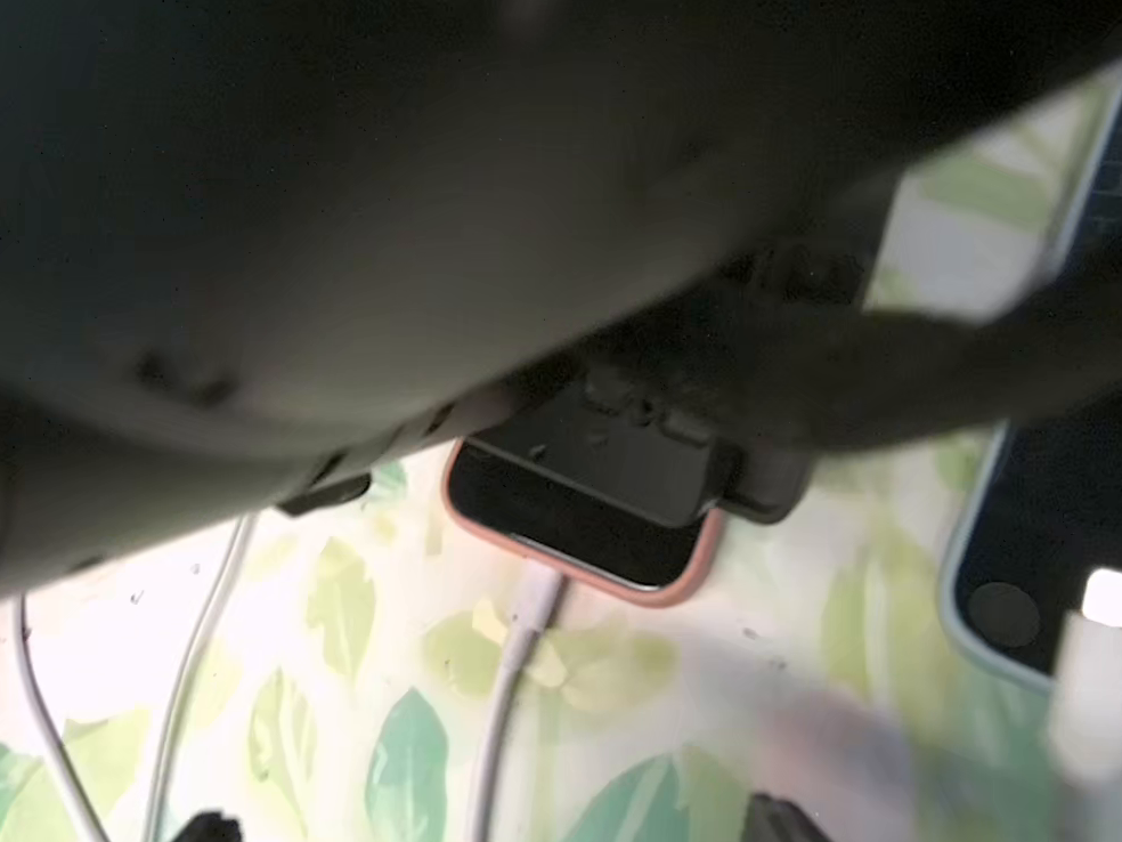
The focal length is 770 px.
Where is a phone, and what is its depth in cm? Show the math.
Location: (641, 559)
Endpoints: (444, 491), (708, 565)
Size in pixels = sqrt((708 - 444)^2 + (565 - 491)^2) = 274 px
True size ≈ 7.1 cm
Distance = focal length * true size / size in pixels = 770 * 7.1 / 274 = 20.0 cm
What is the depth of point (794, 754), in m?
0.167
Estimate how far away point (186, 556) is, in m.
0.250
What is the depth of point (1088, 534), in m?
0.157
